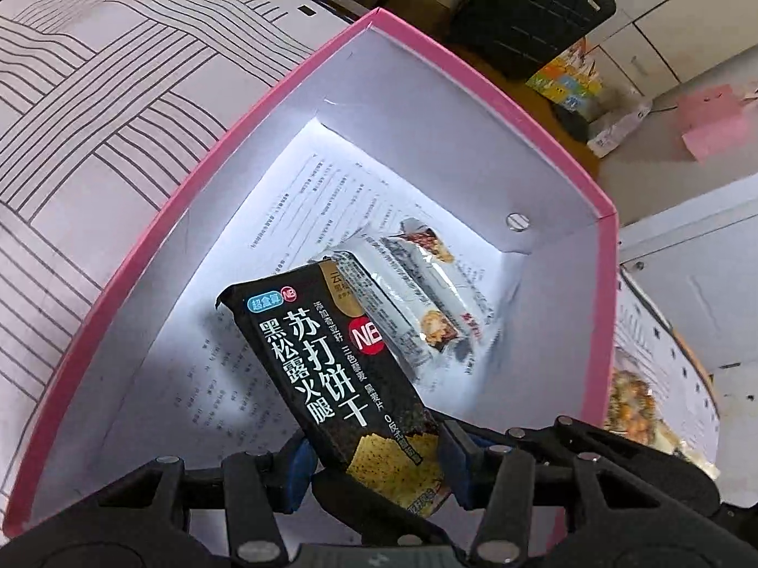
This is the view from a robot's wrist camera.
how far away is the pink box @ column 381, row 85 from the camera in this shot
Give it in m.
~0.220 m
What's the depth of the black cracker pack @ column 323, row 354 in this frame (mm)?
~155 mm
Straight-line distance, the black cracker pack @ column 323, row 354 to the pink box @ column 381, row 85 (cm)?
~17.7 cm
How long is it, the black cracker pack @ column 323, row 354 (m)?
~0.111 m
